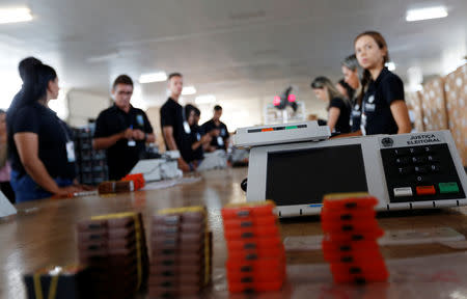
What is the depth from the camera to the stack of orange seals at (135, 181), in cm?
170.7
